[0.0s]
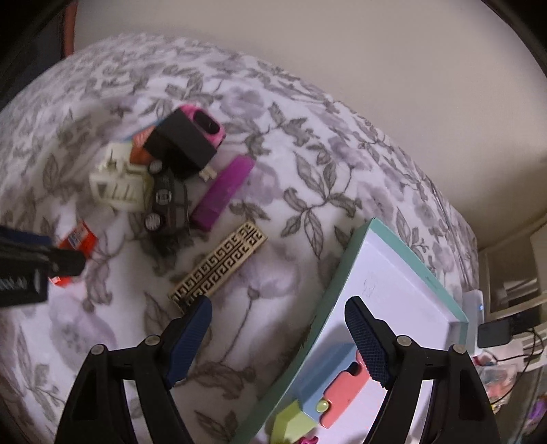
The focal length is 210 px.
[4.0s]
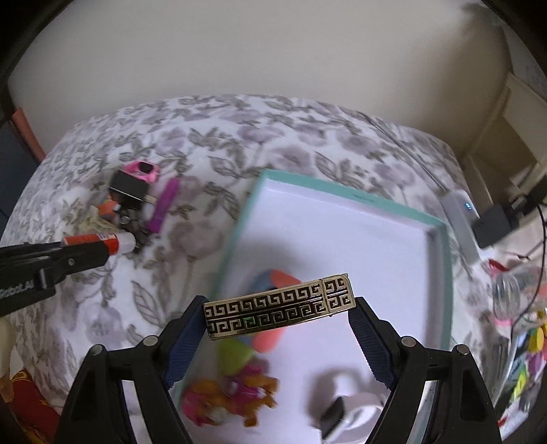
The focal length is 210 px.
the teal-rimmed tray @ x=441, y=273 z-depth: 7.0 inches
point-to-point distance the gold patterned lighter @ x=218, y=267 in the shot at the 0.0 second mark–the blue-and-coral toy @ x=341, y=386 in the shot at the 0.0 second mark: 4.8 inches
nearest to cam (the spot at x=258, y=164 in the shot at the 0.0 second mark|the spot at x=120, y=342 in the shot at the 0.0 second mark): The spot at x=120, y=342 in the shot at the 0.0 second mark
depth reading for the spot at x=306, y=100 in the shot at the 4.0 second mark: 14.8 inches
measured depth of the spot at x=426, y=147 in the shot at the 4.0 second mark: 12.7 inches
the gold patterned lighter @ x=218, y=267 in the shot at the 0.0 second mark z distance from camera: 5.2 inches
